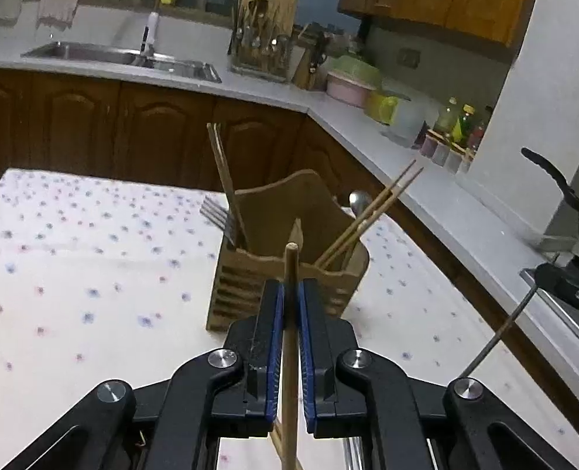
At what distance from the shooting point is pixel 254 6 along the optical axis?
53.64 inches

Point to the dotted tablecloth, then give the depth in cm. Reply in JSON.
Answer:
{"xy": [70, 282], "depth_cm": 36.5}

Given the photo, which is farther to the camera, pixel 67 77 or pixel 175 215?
pixel 67 77

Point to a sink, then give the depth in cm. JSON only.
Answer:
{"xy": [123, 54], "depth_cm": 133.6}

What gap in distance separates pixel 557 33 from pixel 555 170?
1.475 feet

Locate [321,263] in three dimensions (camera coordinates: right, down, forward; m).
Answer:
(0.035, 0.031, 0.399)

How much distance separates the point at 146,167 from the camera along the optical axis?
50.72 inches

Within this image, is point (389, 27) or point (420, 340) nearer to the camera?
point (420, 340)

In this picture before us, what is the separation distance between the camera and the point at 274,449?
29.0 centimetres

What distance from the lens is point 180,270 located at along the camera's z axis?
456 mm

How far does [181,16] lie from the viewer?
56.03 inches

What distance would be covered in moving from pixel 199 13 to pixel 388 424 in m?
1.81

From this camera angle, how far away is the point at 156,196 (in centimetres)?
58.0

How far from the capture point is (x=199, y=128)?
4.162ft

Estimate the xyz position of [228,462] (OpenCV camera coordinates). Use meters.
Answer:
(-0.051, 0.199, 0.266)

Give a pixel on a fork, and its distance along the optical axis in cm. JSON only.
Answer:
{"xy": [219, 218], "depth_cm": 32.3}

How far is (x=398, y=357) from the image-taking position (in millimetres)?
435

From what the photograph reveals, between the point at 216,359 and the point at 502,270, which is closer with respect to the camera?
the point at 216,359

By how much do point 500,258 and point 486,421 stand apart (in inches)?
28.54

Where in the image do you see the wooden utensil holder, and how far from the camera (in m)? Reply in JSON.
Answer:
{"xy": [240, 282], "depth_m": 0.356}

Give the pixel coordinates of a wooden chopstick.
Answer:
[288, 458]

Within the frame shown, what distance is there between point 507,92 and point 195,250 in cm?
95.5
